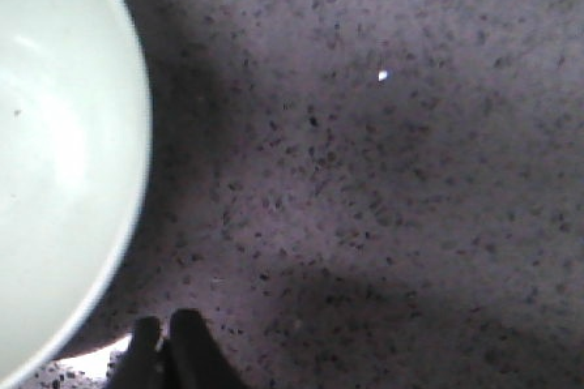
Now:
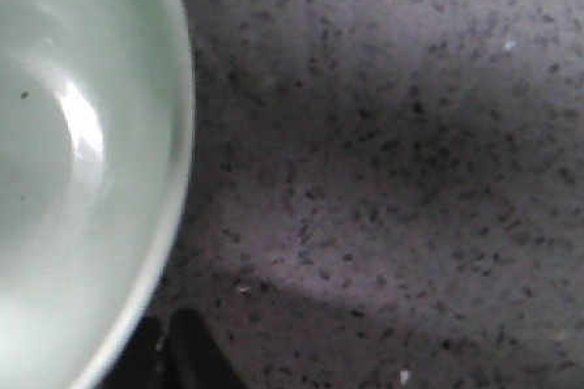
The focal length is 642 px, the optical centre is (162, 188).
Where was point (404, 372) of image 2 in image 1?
[295, 321]
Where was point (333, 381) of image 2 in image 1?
[242, 329]
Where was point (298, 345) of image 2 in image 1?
[217, 301]
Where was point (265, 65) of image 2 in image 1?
[198, 84]
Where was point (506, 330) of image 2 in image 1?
[369, 290]
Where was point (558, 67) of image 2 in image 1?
[414, 92]
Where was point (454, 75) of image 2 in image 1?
[338, 96]
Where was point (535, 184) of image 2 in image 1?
[394, 181]
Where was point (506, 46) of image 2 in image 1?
[377, 75]
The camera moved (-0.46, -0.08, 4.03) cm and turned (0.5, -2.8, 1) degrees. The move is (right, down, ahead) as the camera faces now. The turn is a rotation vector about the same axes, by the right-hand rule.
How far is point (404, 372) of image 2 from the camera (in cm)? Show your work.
Same point in image 1: (295, 321)
Lens distortion: small
Corrected for the turn = (295, 321) rotated by (-0.5, 2.8, -1) degrees = (331, 326)
Parallax in x = 331 - 404 = -73 px
Pixels from centre = 331 - 162 = 169 px
Depth = (focal length * move right - pixels from centre * move ahead) / parallax = (642 * (-0.46) - 169 * 4.03) / (-73) = (-295.32 - 681.07) / (-73) = -976.39 / (-73) = 13.4 cm
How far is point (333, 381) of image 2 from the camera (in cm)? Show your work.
Same point in image 1: (242, 329)
Lens distortion: small
Corrected for the turn = (242, 329) rotated by (-0.5, 2.8, -1) degrees = (277, 334)
Parallax in x = 277 - 333 = -56 px
Pixels from centre = 277 - 162 = 115 px
Depth = (focal length * move right - pixels from centre * move ahead) / parallax = (642 * (-0.46) - 115 * 4.03) / (-56) = (-295.32 - 463.45) / (-56) = -758.77 / (-56) = 13.5 cm
